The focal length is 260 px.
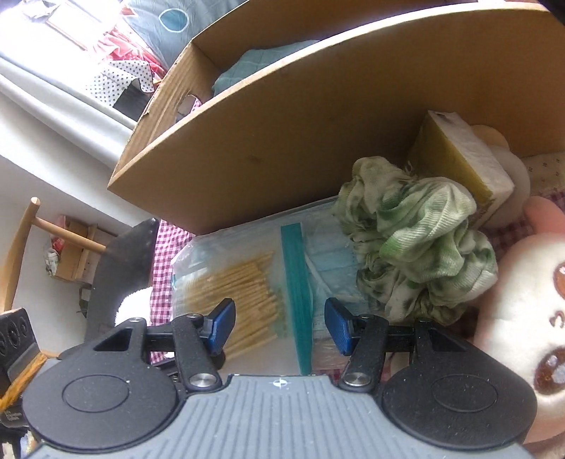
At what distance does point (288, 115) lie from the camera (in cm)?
12.9

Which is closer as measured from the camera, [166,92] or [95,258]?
[166,92]

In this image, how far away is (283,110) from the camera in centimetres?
12.5

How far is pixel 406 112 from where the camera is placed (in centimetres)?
12.2

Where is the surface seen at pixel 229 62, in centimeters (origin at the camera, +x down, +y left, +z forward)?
(-27.0, 7.9, 32.6)

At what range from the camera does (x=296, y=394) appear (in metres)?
0.06

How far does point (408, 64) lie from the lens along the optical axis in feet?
0.31

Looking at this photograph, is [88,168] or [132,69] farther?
[132,69]

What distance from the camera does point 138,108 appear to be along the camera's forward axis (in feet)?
3.82

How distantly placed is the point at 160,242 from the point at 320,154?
207 millimetres

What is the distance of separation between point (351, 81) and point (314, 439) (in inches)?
5.41

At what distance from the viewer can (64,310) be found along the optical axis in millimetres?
1045

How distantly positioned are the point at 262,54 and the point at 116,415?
38.9 centimetres

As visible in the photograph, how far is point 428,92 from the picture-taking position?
10.7cm

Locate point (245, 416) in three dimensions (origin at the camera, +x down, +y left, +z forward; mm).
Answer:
(41, 9, 52)

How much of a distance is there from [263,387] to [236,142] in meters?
0.13

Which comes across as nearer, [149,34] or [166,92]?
[166,92]

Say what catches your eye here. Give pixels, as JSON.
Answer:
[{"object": "green scrunchie", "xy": [420, 243]}]
